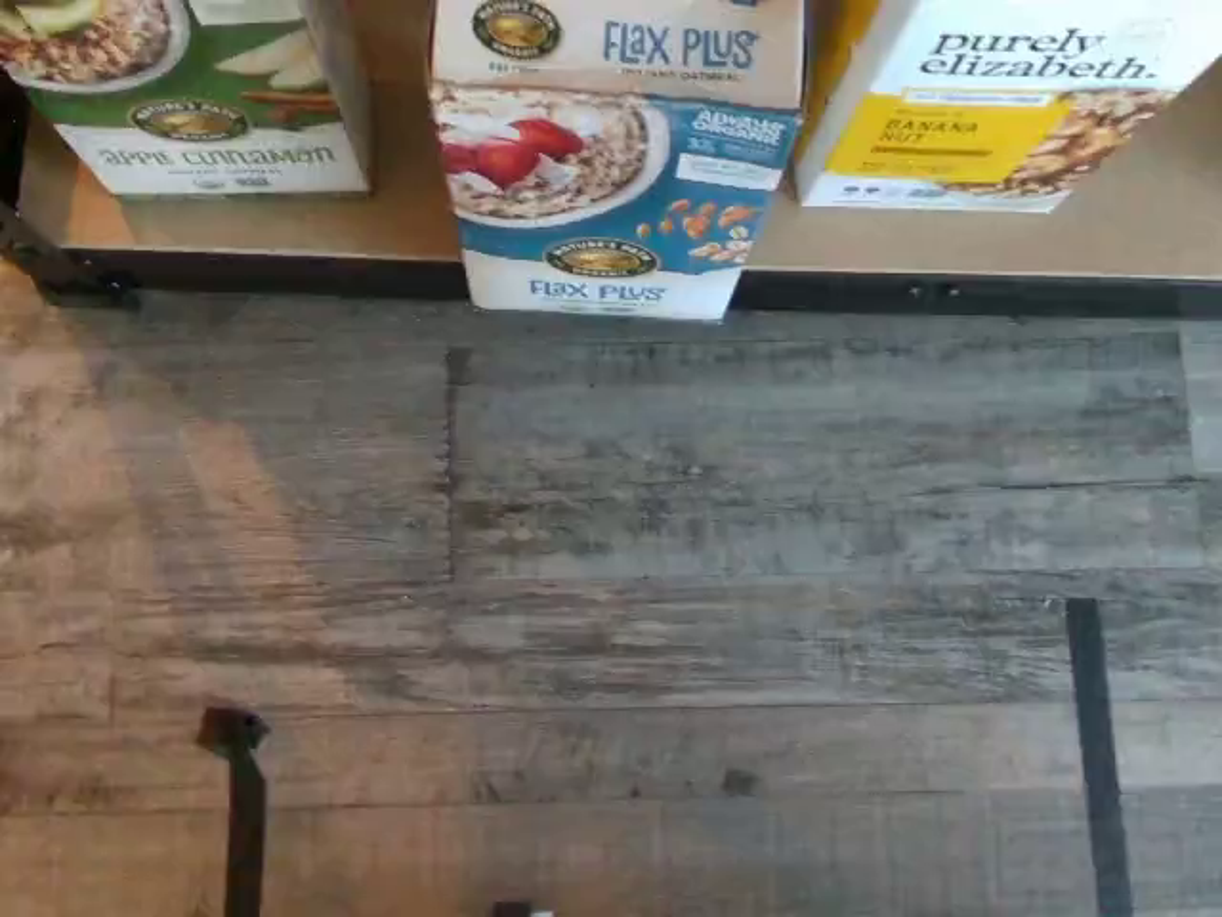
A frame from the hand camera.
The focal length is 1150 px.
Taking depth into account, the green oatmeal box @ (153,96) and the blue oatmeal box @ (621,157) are 8.0 inches apart.
